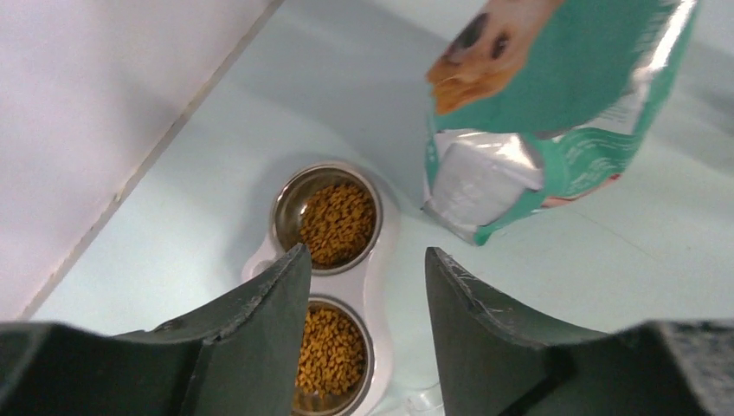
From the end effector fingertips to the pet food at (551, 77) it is 14.2 cm.
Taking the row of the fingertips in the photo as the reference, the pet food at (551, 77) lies above it.
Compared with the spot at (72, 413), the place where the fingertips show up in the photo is higher.
